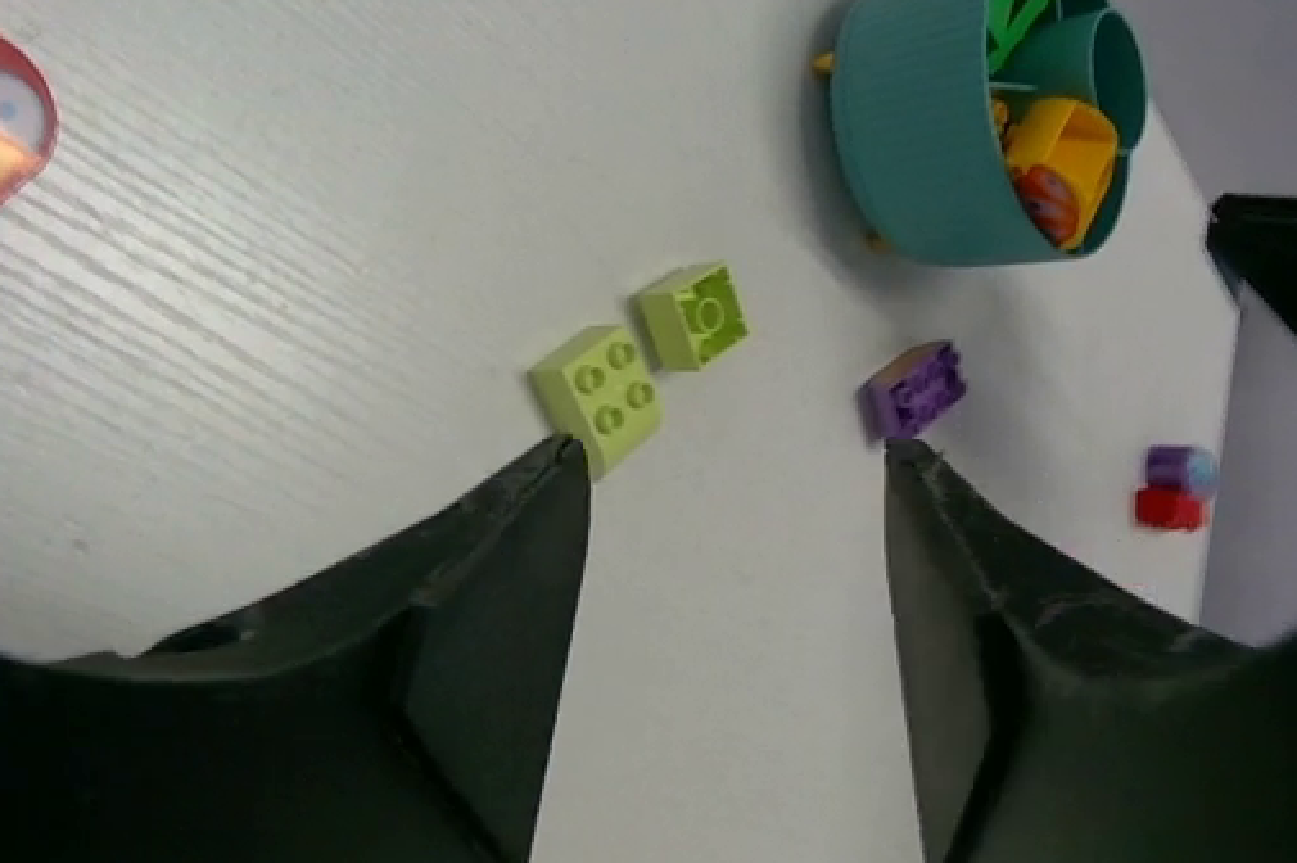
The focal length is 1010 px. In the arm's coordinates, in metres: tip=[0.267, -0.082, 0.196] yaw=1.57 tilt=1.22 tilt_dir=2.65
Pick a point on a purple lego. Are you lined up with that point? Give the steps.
Purple lego: pixel (918, 386)
Where the gripper would land if lowered vertically: (201, 449)
Offset right in the picture ~ 0.310 m
Offset up in the picture ~ 0.029 m
Picture right, in the arm's axes = (cos(yaw), sin(yaw)) = (cos(1.57), sin(1.57)) = (0.001, 1.000)
Picture up, in the arm's axes = (-sin(yaw), cos(yaw)) = (-1.000, 0.001)
Move = offset right * picture right + offset up * picture up = 0.310 * (0.001, 1.000) + 0.029 * (-1.000, 0.001) = (-0.029, 0.310) m
New position = tip + move = (0.267, -0.082) + (-0.029, 0.310) = (0.238, 0.228) m
Length of the move = sqrt((-0.029)**2 + 0.310**2) = 0.311 m
Lined up (within 0.02 m)? 0.311 >= 0.02, so no
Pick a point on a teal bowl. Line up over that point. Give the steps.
Teal bowl: pixel (918, 137)
Where the gripper would land if lowered vertically: (201, 449)
Offset right in the picture ~ 0.245 m
Offset up in the picture ~ 0.128 m
Picture right, in the arm's axes = (cos(yaw), sin(yaw)) = (cos(1.57), sin(1.57)) = (0.001, 1.000)
Picture up, in the arm's axes = (-sin(yaw), cos(yaw)) = (-1.000, 0.001)
Move = offset right * picture right + offset up * picture up = 0.245 * (0.001, 1.000) + 0.128 * (-1.000, 0.001) = (-0.128, 0.245) m
New position = tip + move = (0.267, -0.082) + (-0.128, 0.245) = (0.139, 0.163) m
Length of the move = sqrt((-0.128)**2 + 0.245**2) = 0.276 m
Lined up to begin with (within 0.02 m)? 0.276 >= 0.02, so no
